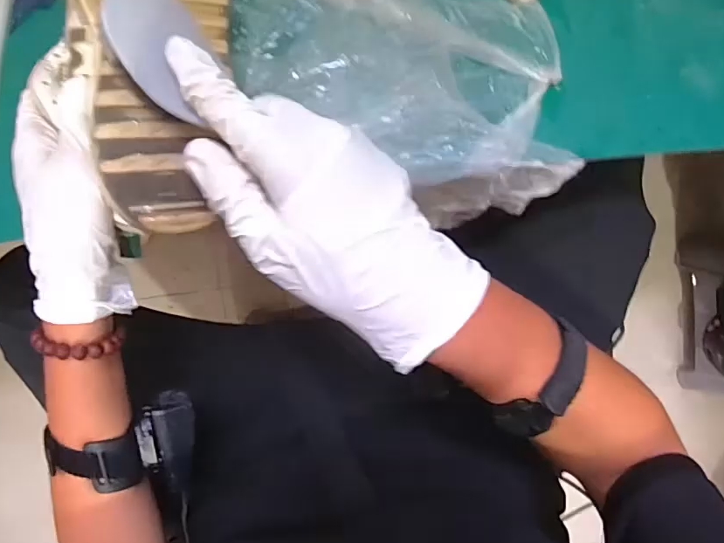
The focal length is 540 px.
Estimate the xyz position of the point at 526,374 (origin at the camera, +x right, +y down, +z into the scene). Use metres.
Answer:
(0.084, 0.053, 0.263)

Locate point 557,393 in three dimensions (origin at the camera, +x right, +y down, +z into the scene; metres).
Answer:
(0.104, 0.065, 0.267)

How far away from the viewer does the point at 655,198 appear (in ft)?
3.60

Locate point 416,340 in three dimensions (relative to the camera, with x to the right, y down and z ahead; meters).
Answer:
(0.024, 0.031, 0.241)

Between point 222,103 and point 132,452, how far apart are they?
0.23 meters

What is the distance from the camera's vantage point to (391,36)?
0.31 m

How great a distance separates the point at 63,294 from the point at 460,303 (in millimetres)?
213

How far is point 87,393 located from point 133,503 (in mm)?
87

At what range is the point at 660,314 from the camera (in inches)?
45.49

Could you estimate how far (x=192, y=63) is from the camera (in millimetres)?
219

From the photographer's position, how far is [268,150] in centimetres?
21.7

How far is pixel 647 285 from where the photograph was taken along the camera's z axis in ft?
3.82

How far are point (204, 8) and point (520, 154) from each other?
8.50 inches

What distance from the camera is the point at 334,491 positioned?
1.373ft

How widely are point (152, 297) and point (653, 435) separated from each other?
0.94 meters

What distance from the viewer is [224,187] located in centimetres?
22.9

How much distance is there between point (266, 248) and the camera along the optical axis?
0.756ft
